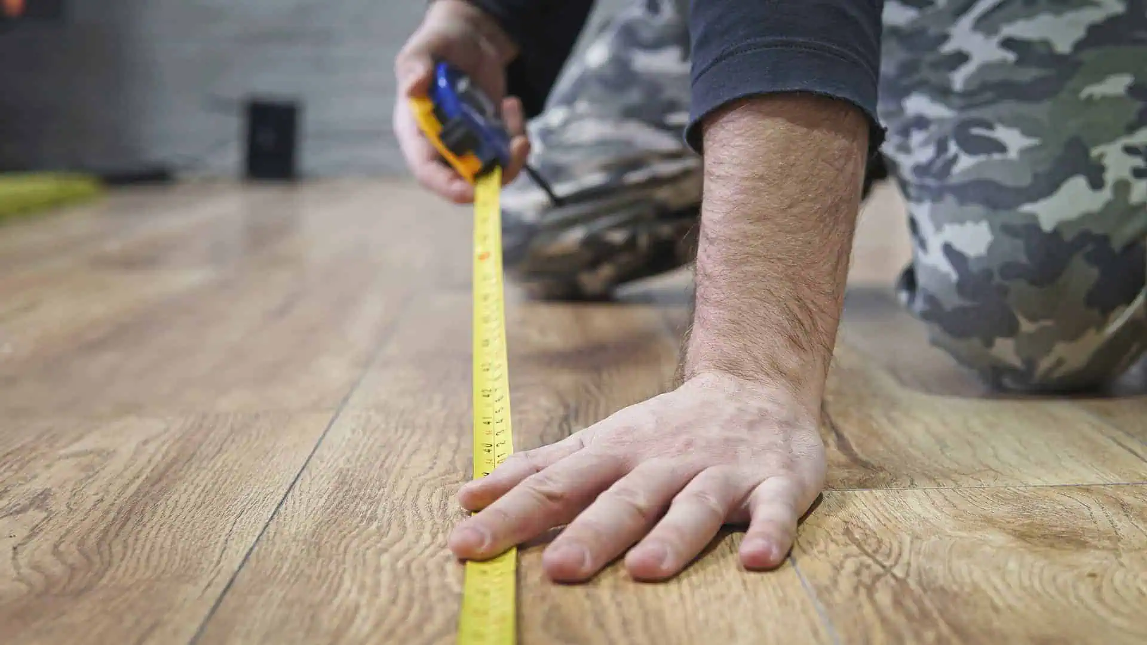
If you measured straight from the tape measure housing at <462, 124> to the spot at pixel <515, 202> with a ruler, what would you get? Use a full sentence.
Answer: The 3D distance between the tape measure housing at <462, 124> and the spot at pixel <515, 202> comes to 27.6cm.
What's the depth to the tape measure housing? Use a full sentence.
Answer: Along the camera's viewing axis, the tape measure housing is 92.3cm out.
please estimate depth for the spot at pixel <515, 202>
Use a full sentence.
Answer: The distance from the camera to the spot at pixel <515, 202> is 119.7cm.
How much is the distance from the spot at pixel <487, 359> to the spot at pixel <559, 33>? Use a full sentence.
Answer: The estimated distance from the spot at pixel <559, 33> to the spot at pixel <487, 359> is 30.4cm.
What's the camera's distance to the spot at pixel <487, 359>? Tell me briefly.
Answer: The spot at pixel <487, 359> is at a depth of 81.5cm.
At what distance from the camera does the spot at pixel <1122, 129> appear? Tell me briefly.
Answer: The spot at pixel <1122, 129> sits 88.1cm from the camera.
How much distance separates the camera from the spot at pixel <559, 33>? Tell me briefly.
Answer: The depth of the spot at pixel <559, 33> is 103.7cm.
